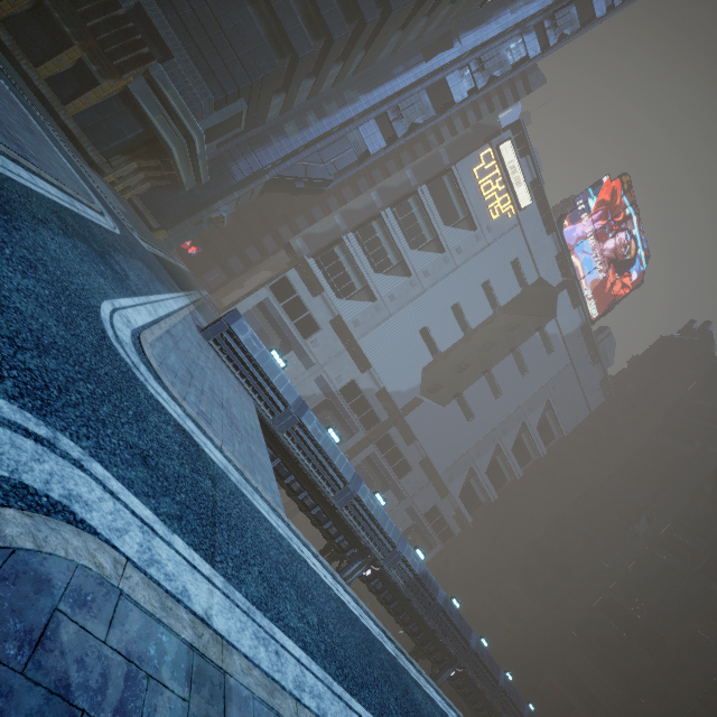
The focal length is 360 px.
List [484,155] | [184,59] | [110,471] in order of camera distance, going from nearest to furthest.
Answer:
1. [110,471]
2. [184,59]
3. [484,155]

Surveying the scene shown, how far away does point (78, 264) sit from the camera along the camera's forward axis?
712 centimetres

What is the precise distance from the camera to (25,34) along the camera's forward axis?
62.1 feet

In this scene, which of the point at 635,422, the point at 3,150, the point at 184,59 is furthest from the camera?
the point at 635,422

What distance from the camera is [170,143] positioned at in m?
21.5

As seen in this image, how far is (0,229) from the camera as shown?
5.02 meters

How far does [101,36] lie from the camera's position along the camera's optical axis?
1906 centimetres

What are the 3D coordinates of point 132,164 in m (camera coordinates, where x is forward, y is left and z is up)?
(23.00, 14.48, 12.47)

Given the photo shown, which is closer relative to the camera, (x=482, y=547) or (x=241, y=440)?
(x=241, y=440)

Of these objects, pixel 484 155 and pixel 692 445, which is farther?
pixel 692 445

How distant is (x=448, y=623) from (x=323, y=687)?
26.7 meters

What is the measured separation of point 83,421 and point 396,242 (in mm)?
46212

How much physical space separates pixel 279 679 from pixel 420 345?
47966 mm

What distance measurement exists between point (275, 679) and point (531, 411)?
211ft

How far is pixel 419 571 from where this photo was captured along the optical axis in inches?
952

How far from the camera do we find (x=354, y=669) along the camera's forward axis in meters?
6.08

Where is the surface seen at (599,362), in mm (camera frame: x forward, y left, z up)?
(64125, -43184, -701)

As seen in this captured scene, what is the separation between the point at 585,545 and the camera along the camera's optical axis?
5238 centimetres

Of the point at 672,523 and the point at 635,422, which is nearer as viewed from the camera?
the point at 672,523

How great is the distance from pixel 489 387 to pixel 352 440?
23390 millimetres

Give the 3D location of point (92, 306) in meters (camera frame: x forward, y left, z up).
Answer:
(6.27, 4.65, 0.91)

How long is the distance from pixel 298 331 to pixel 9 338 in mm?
40986

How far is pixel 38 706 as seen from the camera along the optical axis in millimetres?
1817
